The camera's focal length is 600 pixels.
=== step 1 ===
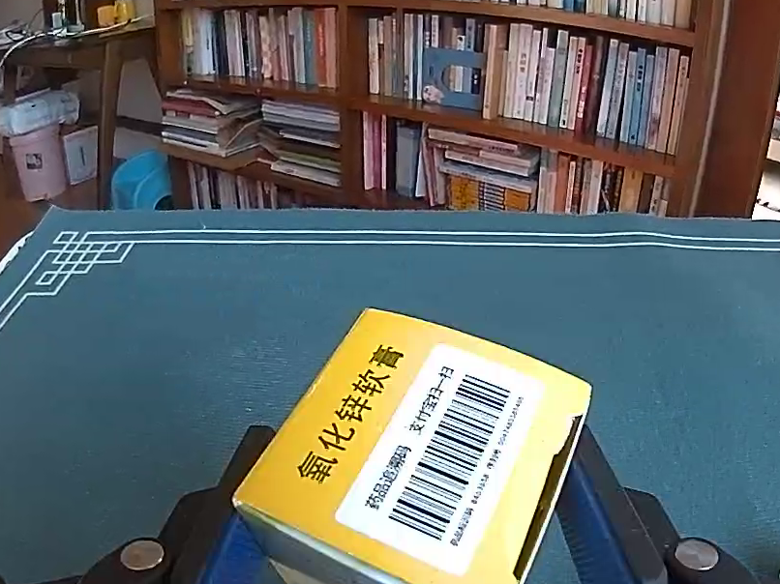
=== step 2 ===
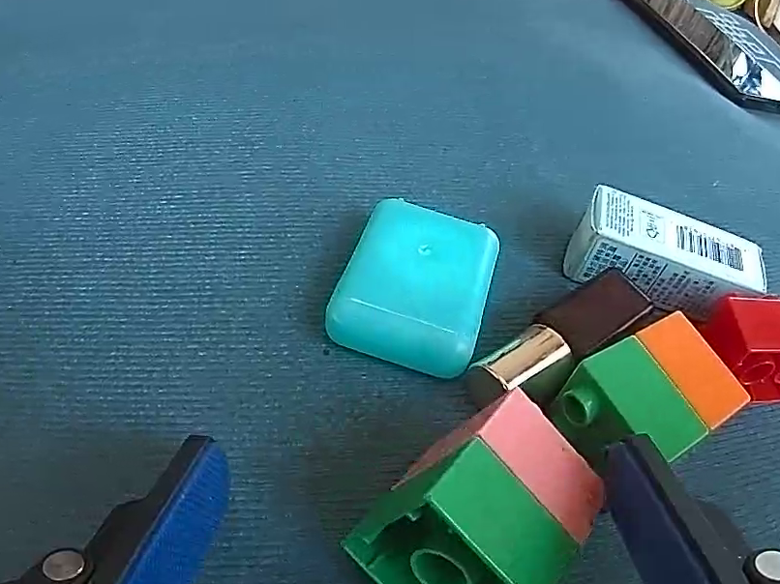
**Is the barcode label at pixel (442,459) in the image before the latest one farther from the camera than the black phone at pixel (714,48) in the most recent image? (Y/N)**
N

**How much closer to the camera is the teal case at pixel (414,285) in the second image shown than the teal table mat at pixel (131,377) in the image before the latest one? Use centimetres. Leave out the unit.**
12.5

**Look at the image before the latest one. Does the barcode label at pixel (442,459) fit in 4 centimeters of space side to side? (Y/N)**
Y

